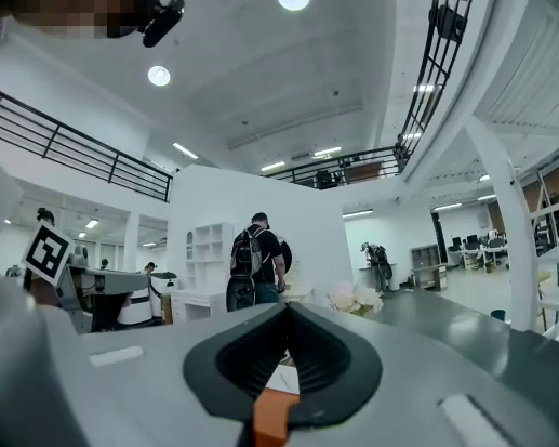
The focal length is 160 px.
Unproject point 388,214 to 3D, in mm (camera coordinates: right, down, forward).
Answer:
(2917, -232, 3856)

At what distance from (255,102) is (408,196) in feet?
15.60

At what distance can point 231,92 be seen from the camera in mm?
3648

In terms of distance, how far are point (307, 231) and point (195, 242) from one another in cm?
202.1

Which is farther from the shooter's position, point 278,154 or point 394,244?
point 278,154

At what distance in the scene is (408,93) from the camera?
282.3cm

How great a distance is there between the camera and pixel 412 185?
2771 millimetres

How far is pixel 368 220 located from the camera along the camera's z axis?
13.235 feet

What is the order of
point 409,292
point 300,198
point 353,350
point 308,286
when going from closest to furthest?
point 353,350 → point 308,286 → point 300,198 → point 409,292

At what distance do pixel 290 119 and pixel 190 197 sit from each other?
381.5cm

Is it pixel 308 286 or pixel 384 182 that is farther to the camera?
pixel 384 182

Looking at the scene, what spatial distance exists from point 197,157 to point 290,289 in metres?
5.10

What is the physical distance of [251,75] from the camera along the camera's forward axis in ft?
10.54

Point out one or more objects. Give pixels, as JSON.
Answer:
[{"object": "backpack", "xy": [254, 262]}]

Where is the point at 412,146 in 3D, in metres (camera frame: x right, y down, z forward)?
(2.816, -1.653, 2.680)

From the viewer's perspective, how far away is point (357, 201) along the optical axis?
3.69m

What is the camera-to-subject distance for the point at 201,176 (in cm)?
323.8

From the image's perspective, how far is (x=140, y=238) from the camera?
3851mm
